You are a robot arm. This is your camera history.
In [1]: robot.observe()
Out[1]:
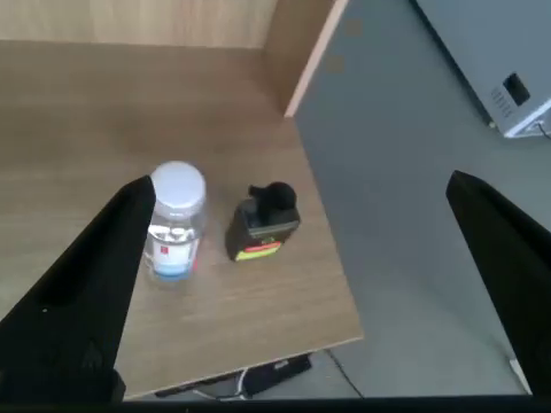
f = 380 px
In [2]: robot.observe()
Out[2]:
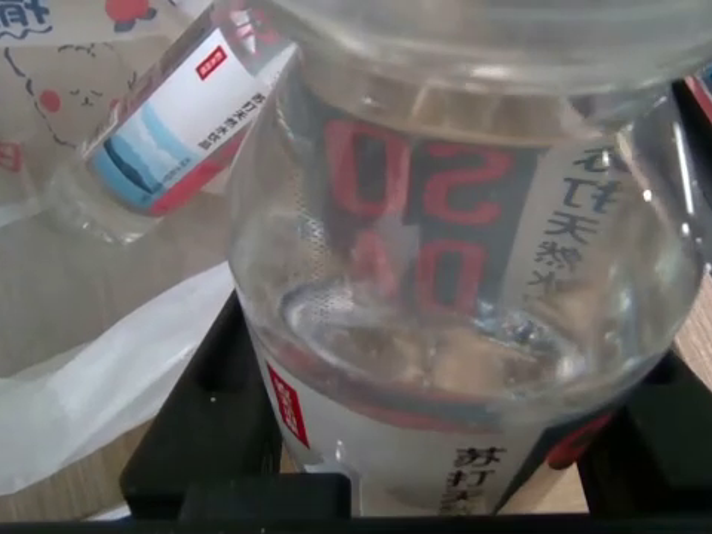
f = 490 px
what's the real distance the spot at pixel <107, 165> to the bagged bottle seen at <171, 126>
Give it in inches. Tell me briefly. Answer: Around 1.8 inches, point to point.
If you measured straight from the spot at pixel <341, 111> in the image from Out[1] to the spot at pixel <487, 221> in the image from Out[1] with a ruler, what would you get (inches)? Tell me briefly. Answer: Looks like 62.5 inches.
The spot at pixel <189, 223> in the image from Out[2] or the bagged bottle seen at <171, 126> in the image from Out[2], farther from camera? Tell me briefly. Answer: My answer is the spot at pixel <189, 223> in the image from Out[2].
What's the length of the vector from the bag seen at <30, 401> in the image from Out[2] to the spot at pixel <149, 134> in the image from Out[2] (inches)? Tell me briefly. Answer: Roughly 4.9 inches in a straight line.
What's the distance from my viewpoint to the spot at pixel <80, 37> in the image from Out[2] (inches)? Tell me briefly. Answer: Depth: 10.4 inches.
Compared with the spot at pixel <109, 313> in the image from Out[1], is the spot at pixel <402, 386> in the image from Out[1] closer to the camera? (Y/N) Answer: N
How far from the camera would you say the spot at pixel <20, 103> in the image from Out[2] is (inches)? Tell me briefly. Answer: 10.5 inches from the camera.
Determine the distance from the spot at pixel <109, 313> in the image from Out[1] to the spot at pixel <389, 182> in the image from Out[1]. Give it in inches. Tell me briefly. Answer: Somewhere around 60.3 inches.
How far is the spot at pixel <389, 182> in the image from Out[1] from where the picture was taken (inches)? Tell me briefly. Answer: About 60.2 inches from the camera.
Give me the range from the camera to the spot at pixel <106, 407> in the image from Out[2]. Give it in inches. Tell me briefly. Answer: It's 7.2 inches away.
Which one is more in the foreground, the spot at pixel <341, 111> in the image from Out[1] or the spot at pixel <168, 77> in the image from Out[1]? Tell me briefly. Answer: That would be the spot at pixel <168, 77> in the image from Out[1].
